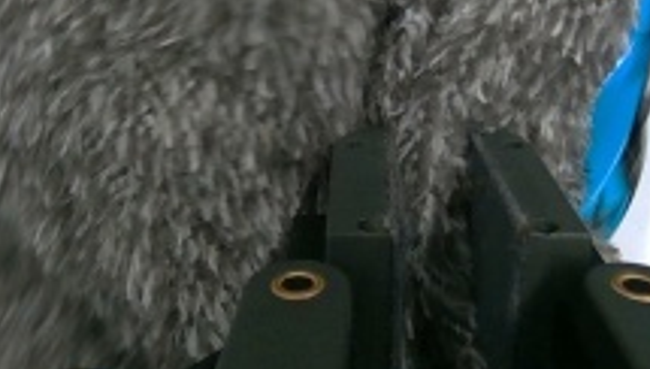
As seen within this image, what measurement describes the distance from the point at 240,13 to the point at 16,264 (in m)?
0.061

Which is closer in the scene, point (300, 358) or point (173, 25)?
point (300, 358)

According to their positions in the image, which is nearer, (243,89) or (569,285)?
(569,285)

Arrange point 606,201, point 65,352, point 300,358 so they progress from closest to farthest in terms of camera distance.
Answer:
point 300,358
point 65,352
point 606,201

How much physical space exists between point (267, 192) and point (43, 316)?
40 mm

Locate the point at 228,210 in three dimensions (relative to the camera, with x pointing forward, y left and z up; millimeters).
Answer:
(115, 16, -4)

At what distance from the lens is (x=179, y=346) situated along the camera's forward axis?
105 mm

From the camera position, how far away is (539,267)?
0.074m

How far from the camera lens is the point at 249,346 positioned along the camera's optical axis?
2.48 inches

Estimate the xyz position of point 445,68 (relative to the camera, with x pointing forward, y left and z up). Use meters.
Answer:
(0.116, -0.022, 0.021)

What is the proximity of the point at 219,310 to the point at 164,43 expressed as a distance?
0.053 meters

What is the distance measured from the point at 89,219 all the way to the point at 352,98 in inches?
2.00

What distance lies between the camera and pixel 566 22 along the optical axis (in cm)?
12.1

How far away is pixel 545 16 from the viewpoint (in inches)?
4.75

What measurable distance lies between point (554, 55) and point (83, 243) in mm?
89

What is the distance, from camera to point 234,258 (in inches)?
4.42

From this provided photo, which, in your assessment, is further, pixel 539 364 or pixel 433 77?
pixel 433 77

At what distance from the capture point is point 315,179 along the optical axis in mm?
118

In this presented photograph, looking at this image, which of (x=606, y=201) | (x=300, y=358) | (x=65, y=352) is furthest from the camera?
(x=606, y=201)

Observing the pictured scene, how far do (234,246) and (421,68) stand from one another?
1.81 inches

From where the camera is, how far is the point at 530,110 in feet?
0.372

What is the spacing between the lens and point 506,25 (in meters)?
0.119

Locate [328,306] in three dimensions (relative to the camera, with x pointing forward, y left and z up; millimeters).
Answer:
(68, 0, -12)
